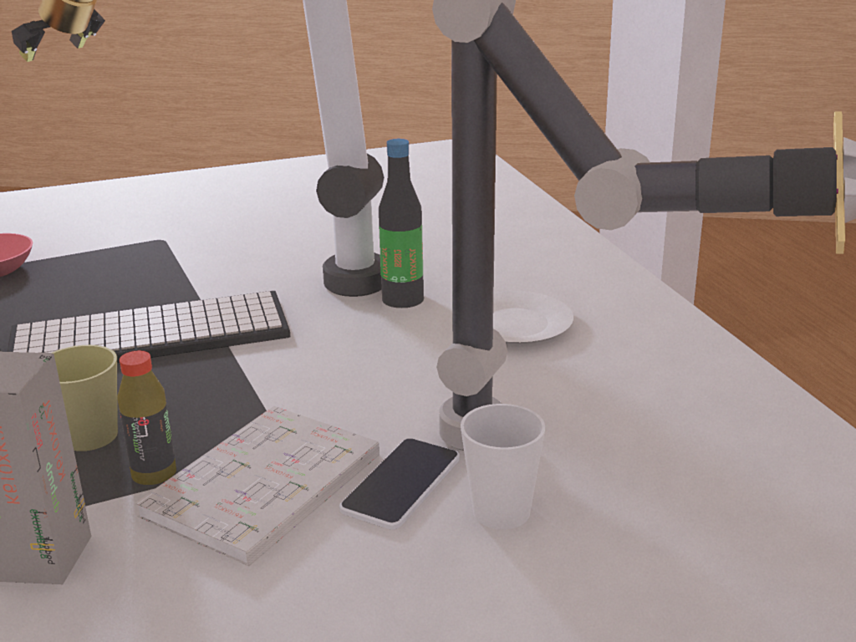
Compare the depth of pixel [773, 334] and the book at [258, 484]; which is closer to the camera? the book at [258, 484]
Looking at this photo, what's the depth of the bottle at [400, 232]? ~1.41 m
If I'm looking through this camera, how far away is the cup at [89, 394]? ~1.11 m
Does pixel [639, 115] appear deeper in the image than pixel [817, 522]? (yes/no) yes
I want the one farther from the camera, pixel [820, 139] or pixel [483, 137]. pixel [820, 139]
Kindly provide the distance between the book at [258, 484] and the cup at [89, 394]. ~0.22 m
From where this photo was taken, how far away is pixel [358, 375]? ~1.29 m
Guess how far pixel [817, 155] is from the lens. ~0.85 m
